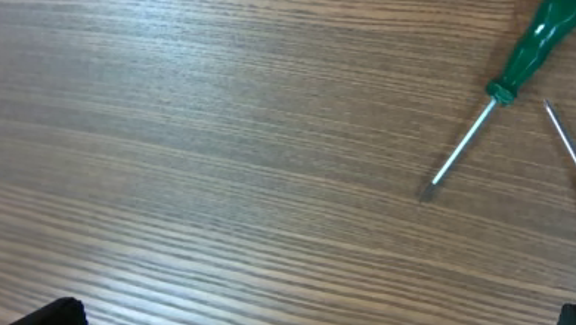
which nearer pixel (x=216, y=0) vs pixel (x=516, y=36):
Pixel (x=516, y=36)
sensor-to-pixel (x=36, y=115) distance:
331 mm
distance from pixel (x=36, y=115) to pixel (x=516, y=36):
301 mm
